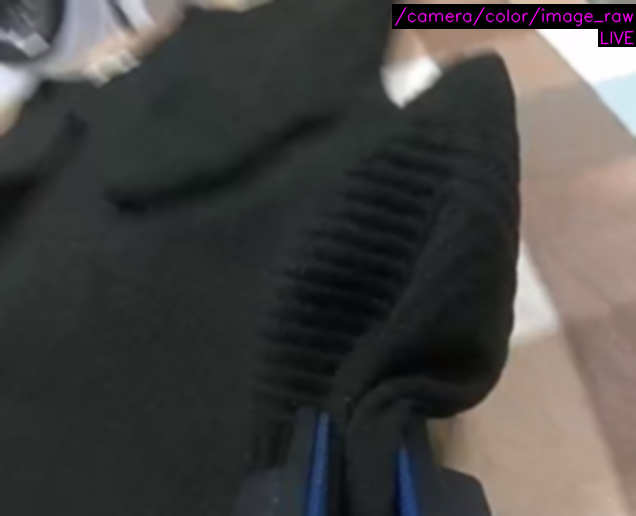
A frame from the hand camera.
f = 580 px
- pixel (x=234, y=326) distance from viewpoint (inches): 8.0
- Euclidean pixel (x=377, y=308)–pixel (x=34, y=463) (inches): 5.8
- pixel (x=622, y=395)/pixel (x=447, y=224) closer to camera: pixel (x=447, y=224)
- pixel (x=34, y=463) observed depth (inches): 7.3
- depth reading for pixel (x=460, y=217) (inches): 5.0
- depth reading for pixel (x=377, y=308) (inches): 5.2
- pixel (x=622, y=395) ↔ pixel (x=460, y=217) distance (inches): 3.1
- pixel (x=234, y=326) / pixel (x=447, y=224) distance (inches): 4.0
